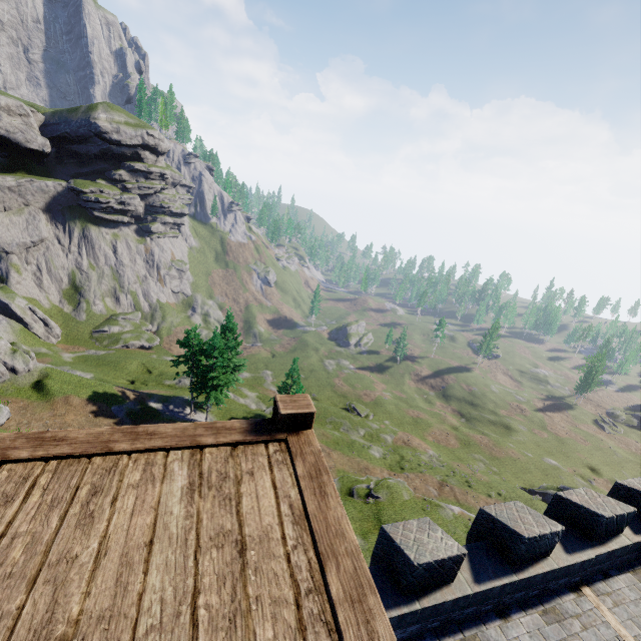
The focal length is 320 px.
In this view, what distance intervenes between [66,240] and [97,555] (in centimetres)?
8188

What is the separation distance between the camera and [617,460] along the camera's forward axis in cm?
6116

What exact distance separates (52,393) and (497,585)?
42.6 meters

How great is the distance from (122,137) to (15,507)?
83546mm

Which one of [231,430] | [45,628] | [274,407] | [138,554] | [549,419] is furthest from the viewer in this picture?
[549,419]

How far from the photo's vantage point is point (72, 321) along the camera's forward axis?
201 ft

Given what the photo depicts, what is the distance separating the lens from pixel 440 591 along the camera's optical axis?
6918mm

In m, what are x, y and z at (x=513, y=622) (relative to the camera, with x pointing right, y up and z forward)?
(4.53, -7.09, 7.52)

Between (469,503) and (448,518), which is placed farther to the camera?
(469,503)

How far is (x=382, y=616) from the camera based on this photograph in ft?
5.27

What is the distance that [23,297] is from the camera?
56531mm

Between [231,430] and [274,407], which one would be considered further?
[274,407]

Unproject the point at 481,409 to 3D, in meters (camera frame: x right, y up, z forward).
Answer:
(36.39, -20.07, 72.56)

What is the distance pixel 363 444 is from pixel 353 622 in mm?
48036

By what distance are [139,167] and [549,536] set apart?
86.7 m

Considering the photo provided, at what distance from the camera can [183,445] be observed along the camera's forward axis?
2441 mm

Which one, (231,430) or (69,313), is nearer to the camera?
(231,430)

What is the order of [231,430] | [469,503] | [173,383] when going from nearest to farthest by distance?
[231,430], [469,503], [173,383]

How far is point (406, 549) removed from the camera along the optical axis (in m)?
6.79

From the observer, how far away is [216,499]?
2113mm

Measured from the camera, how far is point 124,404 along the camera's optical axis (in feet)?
125

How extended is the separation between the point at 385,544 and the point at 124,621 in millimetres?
7431

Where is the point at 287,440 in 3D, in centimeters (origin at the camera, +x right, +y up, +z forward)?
(-27, -99, 266)
